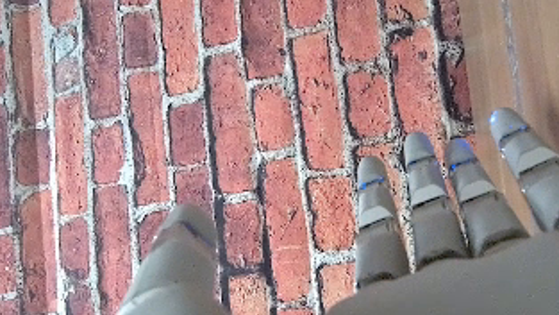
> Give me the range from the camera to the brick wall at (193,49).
It's about 63.4 centimeters away.
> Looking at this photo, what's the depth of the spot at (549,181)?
It's about 10.0 centimeters away.
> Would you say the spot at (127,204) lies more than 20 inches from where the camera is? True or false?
true
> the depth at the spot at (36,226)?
Around 71.7 centimeters.
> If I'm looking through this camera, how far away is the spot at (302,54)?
Maybe 56.8 centimeters.
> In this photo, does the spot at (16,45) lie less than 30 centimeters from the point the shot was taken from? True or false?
false
